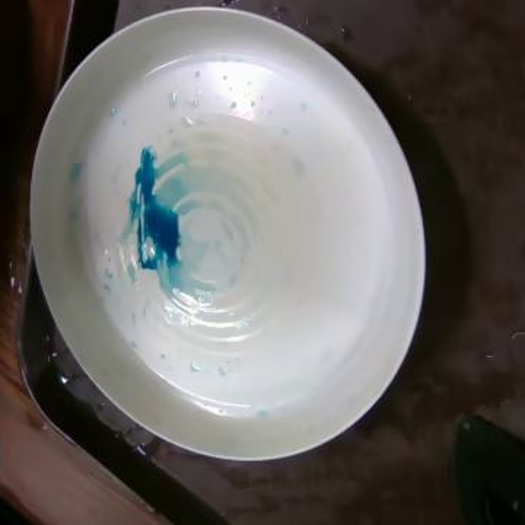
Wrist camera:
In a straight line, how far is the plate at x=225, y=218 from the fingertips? roughly 0.122 meters
